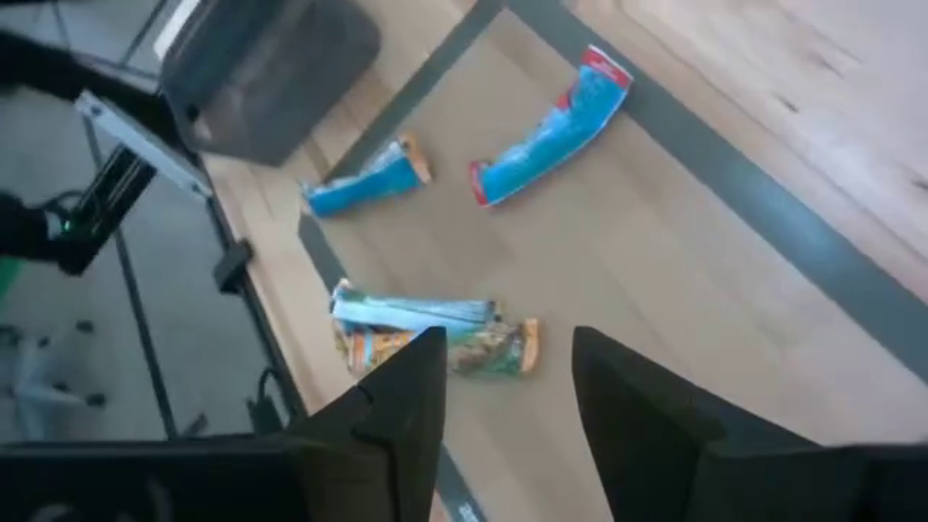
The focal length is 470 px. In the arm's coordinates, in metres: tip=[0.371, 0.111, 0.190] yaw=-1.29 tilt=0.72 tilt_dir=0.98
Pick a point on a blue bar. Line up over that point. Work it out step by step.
Blue bar: pixel (551, 131)
Where the gripper would land: (652, 345)
Error right in the image ≈ -0.049 m
Error up in the image ≈ 0.139 m
Image right, in the arm's axes = (cos(yaw), sin(yaw)) = (cos(-1.29), sin(-1.29)) = (0.277, -0.961)
Image up, in the arm's axes = (-sin(yaw), cos(yaw)) = (0.961, 0.277)
Move = error right × image right + error up × image up = -0.049 × (0.277, -0.961) + 0.139 × (0.961, 0.277) = (0.120, 0.086) m
Target = tip + move = (0.371, 0.111) + (0.120, 0.086) = (0.491, 0.197) m
Length of the move = √(0.120² + 0.086²) = 0.148 m
Lined up before moving (within 0.02 m)? 0.148 ≥ 0.02, so no
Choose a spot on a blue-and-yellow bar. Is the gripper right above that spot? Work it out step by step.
Blue-and-yellow bar: pixel (363, 183)
Where the gripper would land: (652, 345)
Error right in the image ≈ -0.209 m
Error up in the image ≈ 0.130 m
Image right, in the arm's axes = (cos(yaw), sin(yaw)) = (cos(-1.29), sin(-1.29)) = (0.277, -0.961)
Image up, in the arm's axes = (-sin(yaw), cos(yaw)) = (0.961, 0.277)
Move = error right × image right + error up × image up = -0.209 × (0.277, -0.961) + 0.130 × (0.961, 0.277) = (0.067, 0.237) m
Target = tip + move = (0.371, 0.111) + (0.067, 0.237) = (0.438, 0.348) m
Length of the move = √(0.067² + 0.237²) = 0.246 m
Lined up (within 0.02 m)? 0.246 ≥ 0.02, so no
